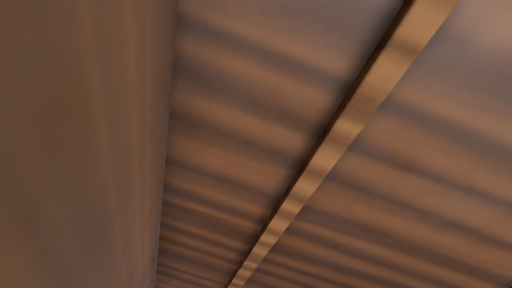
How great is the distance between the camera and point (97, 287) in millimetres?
227

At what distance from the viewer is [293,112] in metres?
0.243

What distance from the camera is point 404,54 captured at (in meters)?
0.178

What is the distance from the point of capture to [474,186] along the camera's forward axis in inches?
10.37

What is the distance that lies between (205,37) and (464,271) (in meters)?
0.388

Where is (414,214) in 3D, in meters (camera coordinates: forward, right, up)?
(0.306, 0.156, -0.069)

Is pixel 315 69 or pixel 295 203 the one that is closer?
pixel 315 69

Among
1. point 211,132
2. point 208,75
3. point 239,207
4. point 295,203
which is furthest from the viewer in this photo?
point 239,207

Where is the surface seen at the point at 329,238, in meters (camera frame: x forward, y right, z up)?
(0.370, 0.087, -0.112)

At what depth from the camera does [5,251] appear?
105 mm

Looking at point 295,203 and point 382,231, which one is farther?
point 382,231

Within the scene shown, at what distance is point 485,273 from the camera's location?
1.180 ft

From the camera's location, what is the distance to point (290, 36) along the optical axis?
0.654ft

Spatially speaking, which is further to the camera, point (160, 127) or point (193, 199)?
point (193, 199)

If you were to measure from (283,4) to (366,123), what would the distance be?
10.9 centimetres

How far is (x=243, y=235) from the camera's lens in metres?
0.406

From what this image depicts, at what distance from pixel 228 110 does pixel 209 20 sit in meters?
0.075

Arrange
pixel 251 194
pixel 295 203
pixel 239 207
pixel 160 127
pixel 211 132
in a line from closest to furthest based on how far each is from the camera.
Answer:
pixel 160 127, pixel 211 132, pixel 295 203, pixel 251 194, pixel 239 207

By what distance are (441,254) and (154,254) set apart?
0.382m

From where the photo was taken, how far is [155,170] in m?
0.290

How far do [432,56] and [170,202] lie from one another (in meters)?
0.310

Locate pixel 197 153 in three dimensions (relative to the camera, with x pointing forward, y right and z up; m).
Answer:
(0.302, -0.057, -0.009)

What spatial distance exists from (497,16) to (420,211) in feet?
0.625
